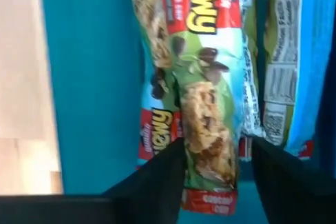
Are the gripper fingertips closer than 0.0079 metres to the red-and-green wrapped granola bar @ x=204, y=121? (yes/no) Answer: No.
